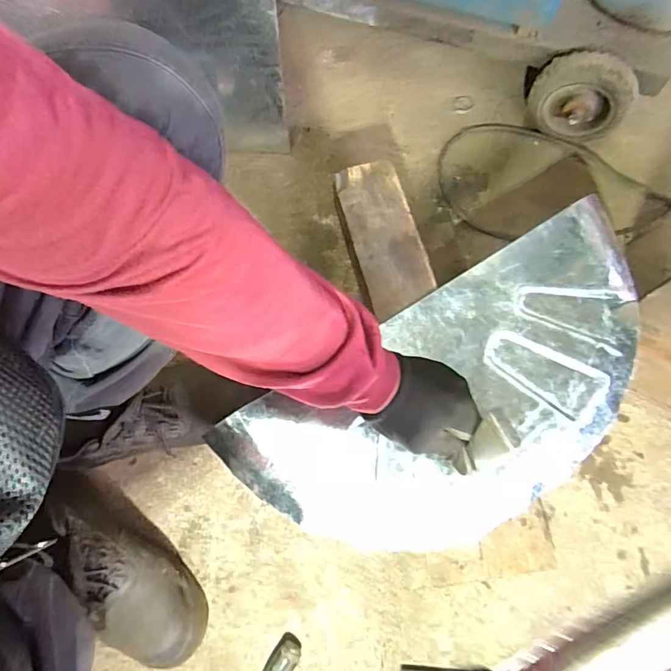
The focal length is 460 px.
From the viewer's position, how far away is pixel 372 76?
84.7 cm

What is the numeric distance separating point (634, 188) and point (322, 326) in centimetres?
66.5

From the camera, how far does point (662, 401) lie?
63.7 centimetres

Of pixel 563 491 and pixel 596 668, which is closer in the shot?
pixel 596 668

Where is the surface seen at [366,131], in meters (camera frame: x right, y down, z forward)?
(0.055, -0.355, 0.795)

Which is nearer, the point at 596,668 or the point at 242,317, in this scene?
the point at 596,668

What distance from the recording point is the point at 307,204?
0.763 meters

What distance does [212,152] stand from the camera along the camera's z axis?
1.134ft

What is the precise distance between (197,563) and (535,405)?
1.558 ft

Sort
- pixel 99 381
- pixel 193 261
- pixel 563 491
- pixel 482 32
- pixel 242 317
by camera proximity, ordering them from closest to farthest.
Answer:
pixel 193 261 < pixel 242 317 < pixel 99 381 < pixel 563 491 < pixel 482 32

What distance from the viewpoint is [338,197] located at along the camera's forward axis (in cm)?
61.9

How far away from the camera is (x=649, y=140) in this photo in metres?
0.763

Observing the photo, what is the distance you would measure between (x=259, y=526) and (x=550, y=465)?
375 mm

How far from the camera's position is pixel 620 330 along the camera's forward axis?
53.5 centimetres

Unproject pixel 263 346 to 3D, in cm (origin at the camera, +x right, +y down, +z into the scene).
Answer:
(-5.2, 0.8, 33.2)

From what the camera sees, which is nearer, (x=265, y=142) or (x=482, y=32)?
(x=482, y=32)

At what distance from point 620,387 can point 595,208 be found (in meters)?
0.224

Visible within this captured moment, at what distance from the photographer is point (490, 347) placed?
0.543 m

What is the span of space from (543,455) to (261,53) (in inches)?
26.41

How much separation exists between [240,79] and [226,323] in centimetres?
57.7

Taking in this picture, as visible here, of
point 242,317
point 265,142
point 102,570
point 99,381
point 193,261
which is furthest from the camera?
point 265,142

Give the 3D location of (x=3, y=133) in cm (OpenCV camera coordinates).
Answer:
(-12.9, -7.9, 17.8)

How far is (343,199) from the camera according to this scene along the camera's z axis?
2.031ft
